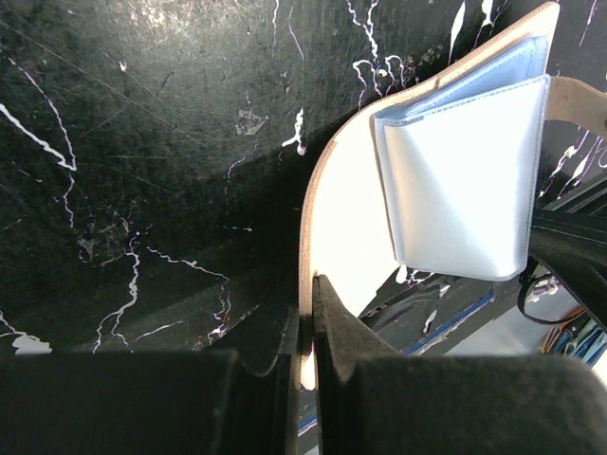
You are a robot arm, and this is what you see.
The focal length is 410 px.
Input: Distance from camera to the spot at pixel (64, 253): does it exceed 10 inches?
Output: No
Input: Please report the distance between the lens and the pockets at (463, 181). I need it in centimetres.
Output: Roughly 14.7 centimetres.
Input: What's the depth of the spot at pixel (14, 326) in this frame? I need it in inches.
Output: That's 4.4 inches.
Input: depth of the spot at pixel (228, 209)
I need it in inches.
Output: 5.1 inches, roughly.
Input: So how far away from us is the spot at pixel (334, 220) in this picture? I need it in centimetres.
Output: Around 15.3 centimetres.
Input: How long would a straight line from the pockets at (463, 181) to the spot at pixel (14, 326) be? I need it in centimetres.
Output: It's about 14.7 centimetres.
